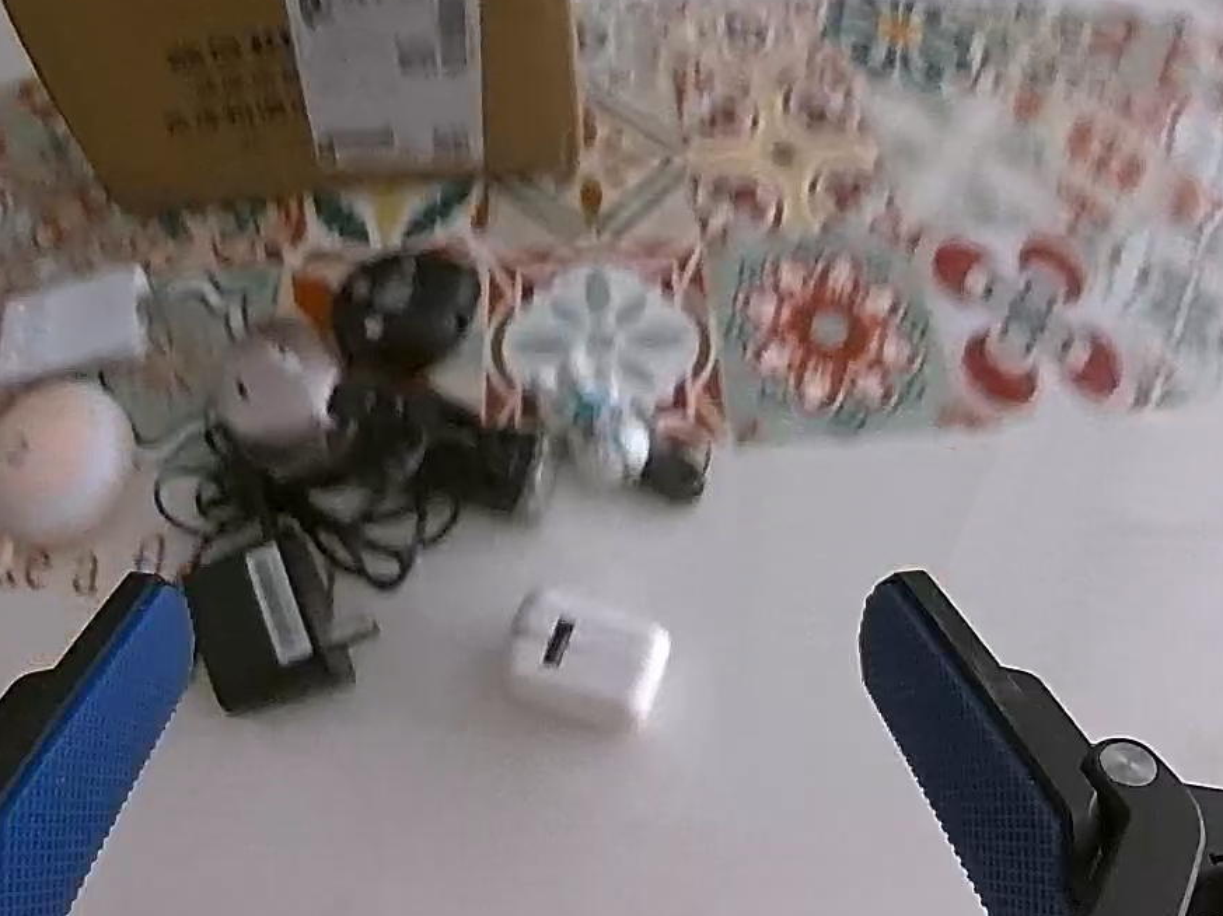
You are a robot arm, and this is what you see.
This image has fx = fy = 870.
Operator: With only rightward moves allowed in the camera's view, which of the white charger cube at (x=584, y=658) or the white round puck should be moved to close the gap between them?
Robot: the white round puck
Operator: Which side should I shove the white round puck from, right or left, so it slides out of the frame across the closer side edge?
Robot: right
